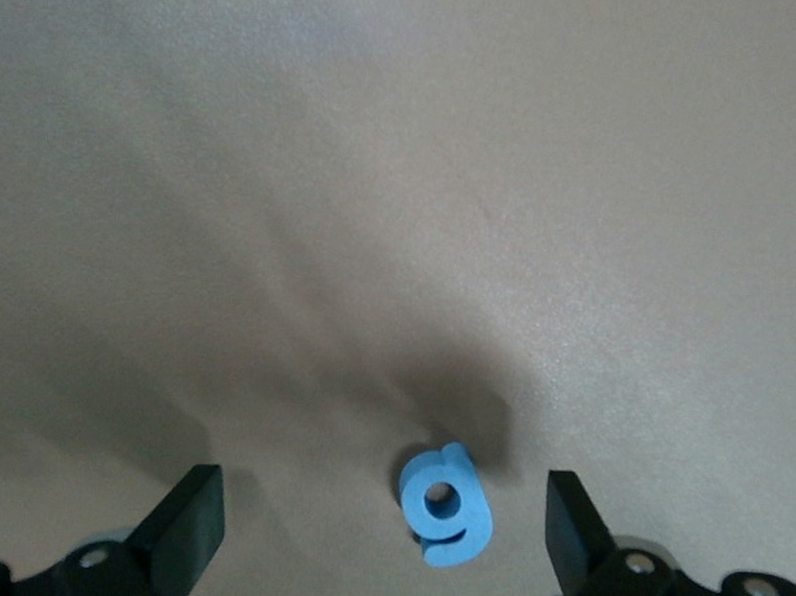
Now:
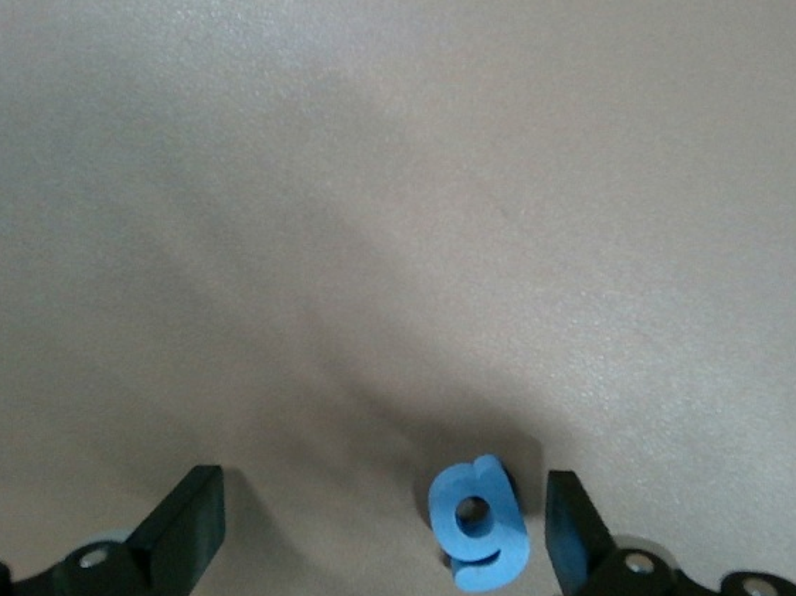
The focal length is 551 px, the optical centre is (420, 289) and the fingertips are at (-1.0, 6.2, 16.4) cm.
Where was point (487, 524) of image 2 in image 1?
[454, 506]
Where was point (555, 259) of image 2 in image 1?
[528, 264]
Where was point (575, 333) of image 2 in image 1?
[537, 336]
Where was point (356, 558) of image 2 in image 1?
[331, 531]
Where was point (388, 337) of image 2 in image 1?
[362, 319]
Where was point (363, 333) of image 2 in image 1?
[337, 313]
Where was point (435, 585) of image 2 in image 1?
[405, 561]
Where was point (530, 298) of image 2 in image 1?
[499, 298]
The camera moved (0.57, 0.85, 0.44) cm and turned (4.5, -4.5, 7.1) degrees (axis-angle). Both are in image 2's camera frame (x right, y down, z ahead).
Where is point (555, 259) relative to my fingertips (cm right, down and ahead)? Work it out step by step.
Same point in image 1: (528, 264)
Lens distortion: small
Without the rotation = (528, 264) rotated by (-4.5, 4.5, -7.1) degrees = (572, 291)
Parallax in y = 291 - 259 = 32 px
Pixels from centre = 291 - 289 = 2 px
Depth = (focal length · move down - pixels from centre · move ahead) / parallax = (551 · 0.85 - 2 · 0.44) / 32 = (468.35 - 0.88) / 32 = 467.47 / 32 = 14.6 cm
Right of the camera = (x - centre x) · depth / focal length = (555 - 420) · 14.6 / 551 = 3.6 cm
Down from the camera = (y - centre y) · depth / focal length = (259 - 289) · 14.6 / 551 = -0.8 cm
Offset = (right, down, depth) - fingertips = (3.6, -0.8, 14.6) - (-1.0, 6.2, 16.4) = (4.6, -7.0, -1.8) cm
Would the fingertips close on that exact spot? no
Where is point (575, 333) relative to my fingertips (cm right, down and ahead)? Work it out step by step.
Same point in image 1: (537, 336)
Lens distortion: small
Without the rotation = (537, 336) rotated by (-4.5, 4.5, -7.1) degrees = (592, 363)
Parallax in y = 363 - 333 = 30 px
Pixels from centre = 363 - 289 = 74 px
Depth = (focal length · move down - pixels from centre · move ahead) / parallax = (551 · 0.85 - 74 · 0.44) / 30 = (468.35 - 32.56) / 30 = 435.79 / 30 = 14.5 cm
Right of the camera = (x - centre x) · depth / focal length = (575 - 420) · 14.5 / 551 = 4.1 cm
Down from the camera = (y - centre y) · depth / focal length = (333 - 289) · 14.5 / 551 = 1.2 cm
Offset = (right, down, depth) - fingertips = (4.1, 1.2, 14.5) - (-1.0, 6.2, 16.4) = (5.1, -5.0, -1.9) cm
Would the fingertips close on that exact spot? no
